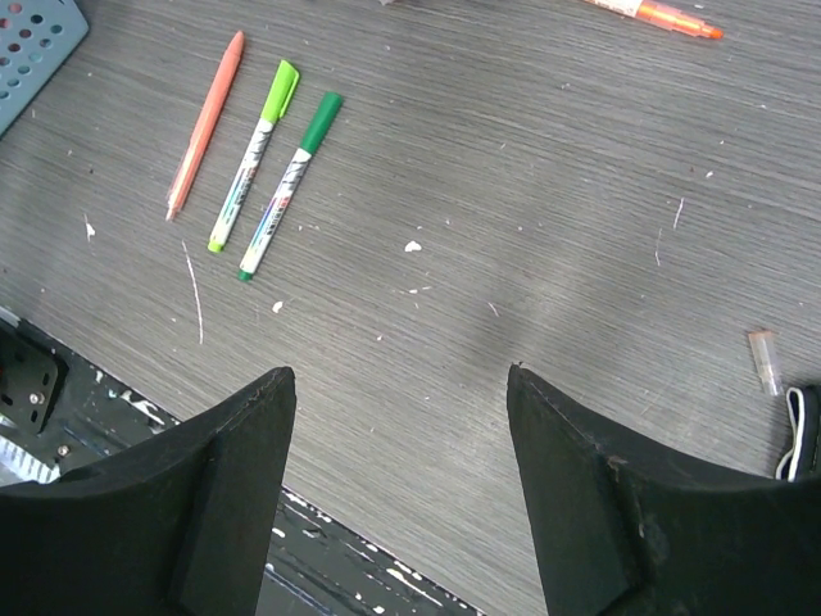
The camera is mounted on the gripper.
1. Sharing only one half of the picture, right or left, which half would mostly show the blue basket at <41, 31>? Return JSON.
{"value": "left"}
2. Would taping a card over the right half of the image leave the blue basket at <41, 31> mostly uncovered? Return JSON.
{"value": "yes"}
